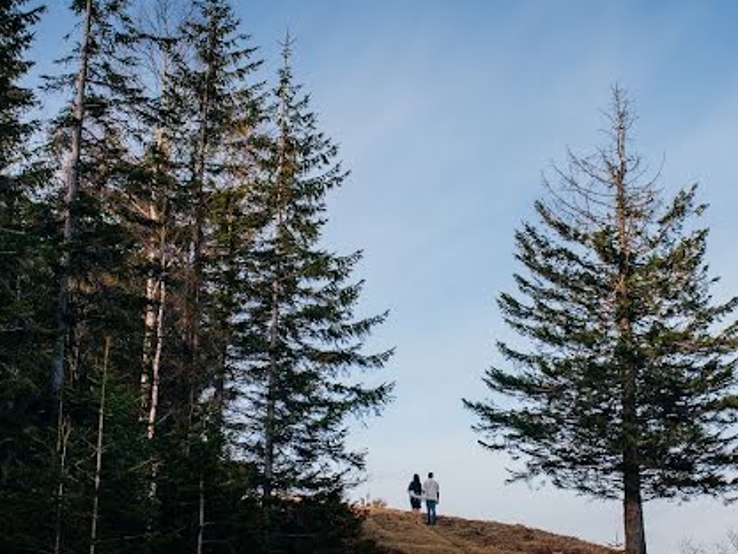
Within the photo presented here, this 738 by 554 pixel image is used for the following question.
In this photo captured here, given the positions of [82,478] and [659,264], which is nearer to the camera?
[82,478]

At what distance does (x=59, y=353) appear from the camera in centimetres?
2188

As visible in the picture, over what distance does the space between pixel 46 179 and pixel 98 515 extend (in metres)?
9.10

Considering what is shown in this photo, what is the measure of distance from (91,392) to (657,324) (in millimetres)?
17401

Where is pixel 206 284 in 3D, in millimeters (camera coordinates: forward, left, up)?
(26515, 5285, -327)

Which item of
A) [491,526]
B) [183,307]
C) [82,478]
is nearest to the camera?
[82,478]

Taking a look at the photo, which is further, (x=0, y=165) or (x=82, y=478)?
(x=0, y=165)

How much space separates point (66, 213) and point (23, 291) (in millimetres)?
6596

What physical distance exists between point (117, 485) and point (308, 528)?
21.8 ft

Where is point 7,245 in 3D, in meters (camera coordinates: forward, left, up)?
(23.28, 10.12, 0.80)

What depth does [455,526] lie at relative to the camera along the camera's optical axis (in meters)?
35.3

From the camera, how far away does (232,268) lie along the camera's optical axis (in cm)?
2541

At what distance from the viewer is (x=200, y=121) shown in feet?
92.5

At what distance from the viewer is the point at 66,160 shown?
30.5 metres

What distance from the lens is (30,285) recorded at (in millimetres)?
28256

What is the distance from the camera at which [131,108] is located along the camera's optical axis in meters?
27.5

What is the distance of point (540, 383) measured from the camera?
26.3 meters

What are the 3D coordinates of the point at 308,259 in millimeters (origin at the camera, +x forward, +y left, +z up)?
(25591, 1852, 486)

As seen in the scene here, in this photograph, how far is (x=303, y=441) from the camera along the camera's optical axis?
23986 mm

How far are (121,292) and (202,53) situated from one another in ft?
29.0

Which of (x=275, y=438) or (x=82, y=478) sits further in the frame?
(x=275, y=438)

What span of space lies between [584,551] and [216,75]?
22526 millimetres

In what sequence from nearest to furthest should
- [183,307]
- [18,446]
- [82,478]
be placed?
[82,478] < [18,446] < [183,307]
